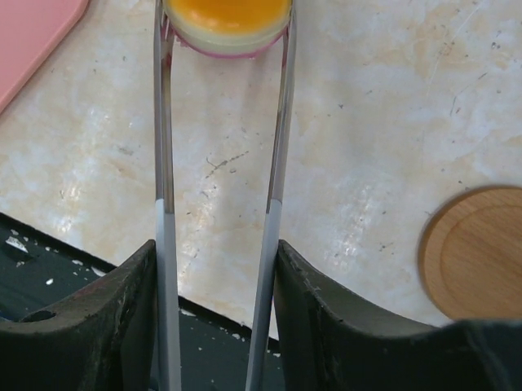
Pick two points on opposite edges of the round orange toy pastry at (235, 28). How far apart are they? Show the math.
Physical size: about 5.1 cm
Edge pixels: (174, 28), (284, 28)
Size in pixels = 284 - 174 = 110 px
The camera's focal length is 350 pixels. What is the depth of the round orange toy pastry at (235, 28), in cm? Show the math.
Depth = focal length * physical size / size in pixels = 350 * 5.1 / 110 = 16.2 cm
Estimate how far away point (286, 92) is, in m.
0.214
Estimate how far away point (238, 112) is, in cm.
22.6
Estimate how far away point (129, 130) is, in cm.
23.6
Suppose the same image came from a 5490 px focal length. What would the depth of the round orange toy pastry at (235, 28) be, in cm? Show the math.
Depth = focal length * physical size / size in pixels = 5490 * 5.1 / 110 = 254.5 cm
